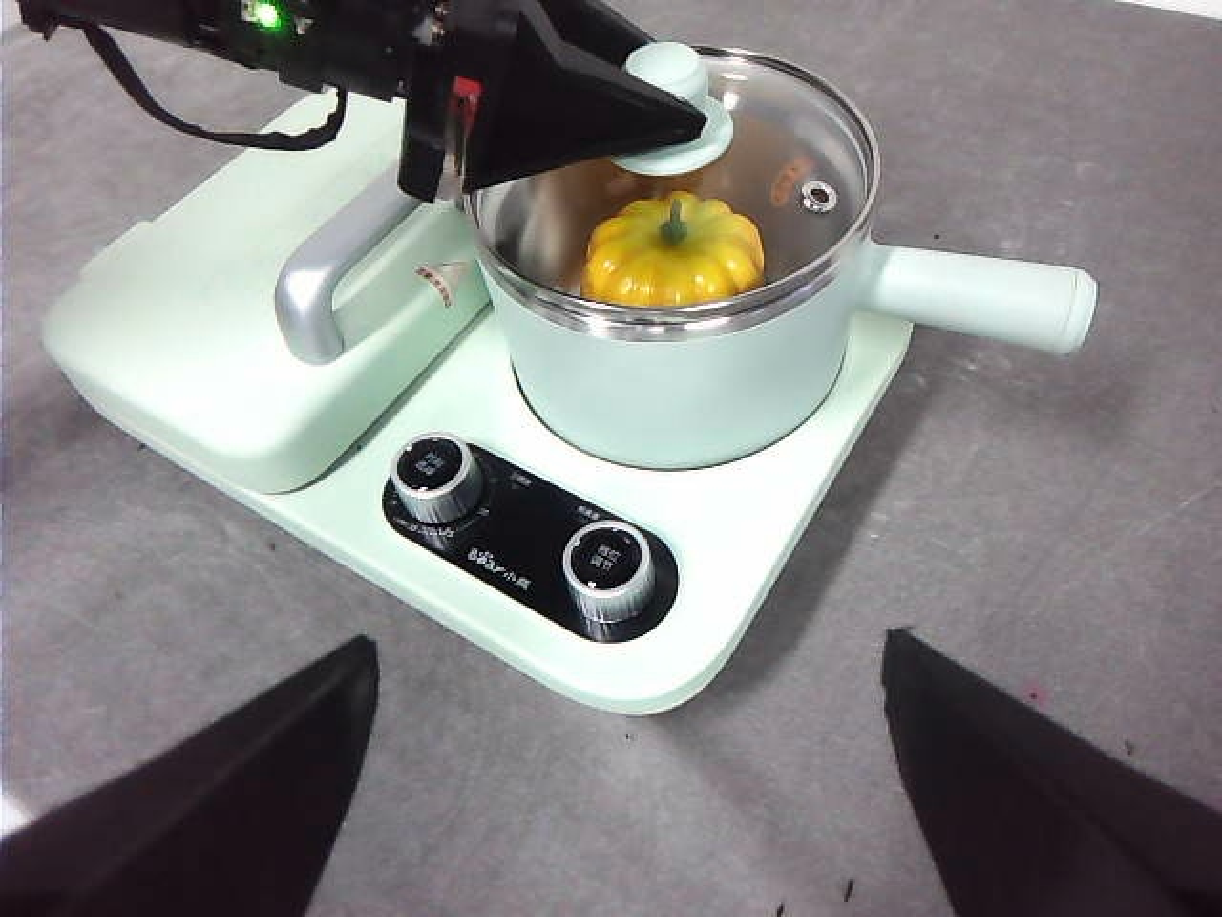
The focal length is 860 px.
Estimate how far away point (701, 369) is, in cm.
30.7
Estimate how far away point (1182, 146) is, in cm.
52.8
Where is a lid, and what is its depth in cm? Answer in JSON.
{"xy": [783, 144], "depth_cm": 34.5}
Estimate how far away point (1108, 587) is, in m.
0.37
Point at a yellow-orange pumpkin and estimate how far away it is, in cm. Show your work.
Location: (673, 255)
Endpoints: (587, 248), (762, 248)
Size in the image = 762 − 587 = 175 px
Real size ≈ 7.5 cm
Distance = focal length × real size ÷ size in the image = 860 × 7.5 ÷ 175 = 36.9 cm
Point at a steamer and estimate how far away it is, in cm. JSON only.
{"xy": [688, 392], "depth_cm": 31.8}
